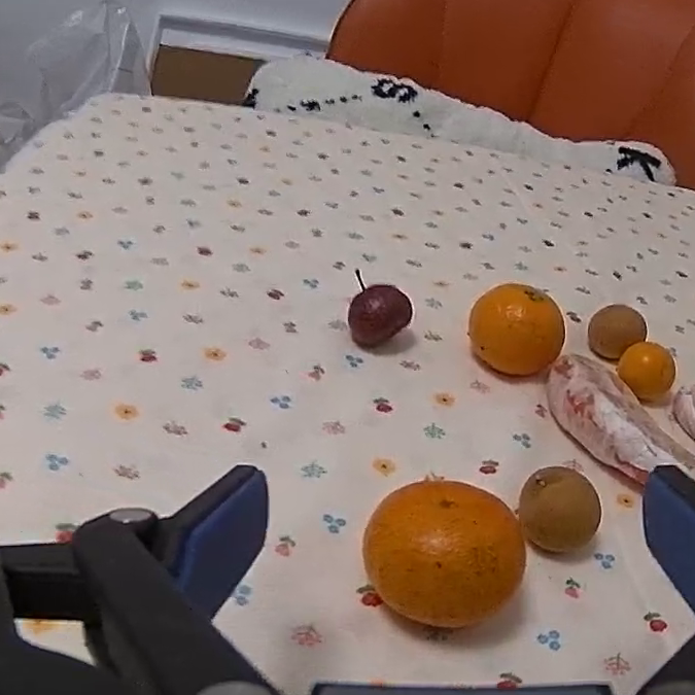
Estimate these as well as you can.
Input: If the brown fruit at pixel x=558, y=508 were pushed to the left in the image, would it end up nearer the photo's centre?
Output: yes
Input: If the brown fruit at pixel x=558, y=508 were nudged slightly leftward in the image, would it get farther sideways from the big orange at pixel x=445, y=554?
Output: no
